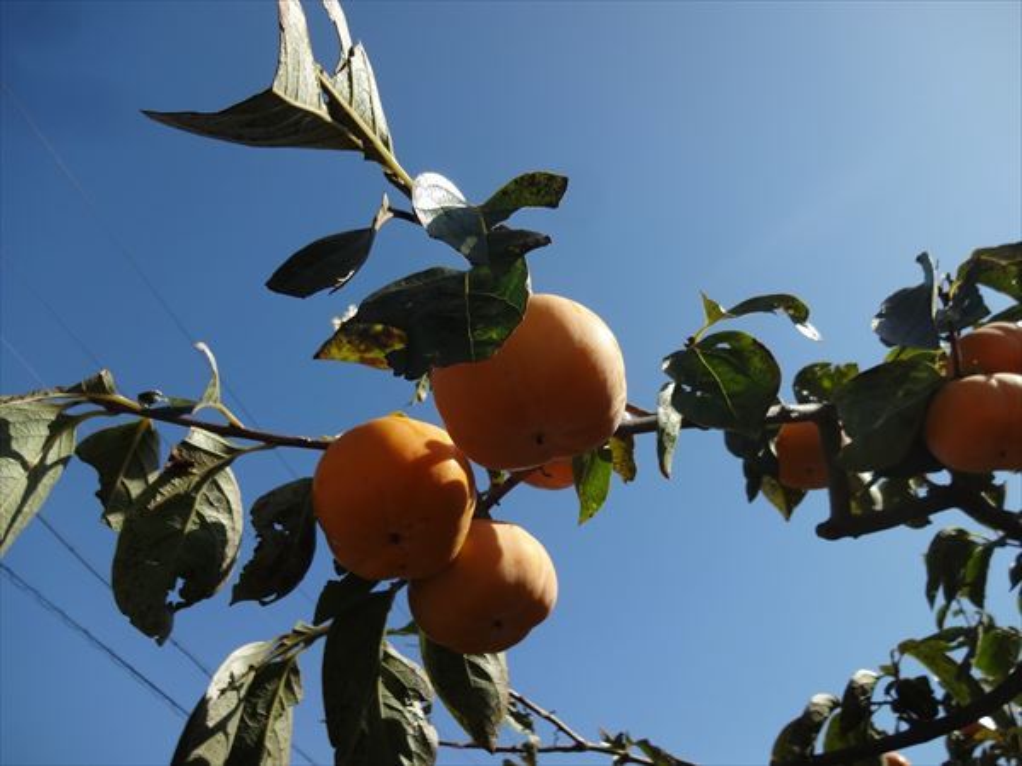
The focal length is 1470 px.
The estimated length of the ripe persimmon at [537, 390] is 72 mm.
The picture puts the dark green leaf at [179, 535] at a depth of 629 mm.
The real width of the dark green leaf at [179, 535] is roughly 50 mm.
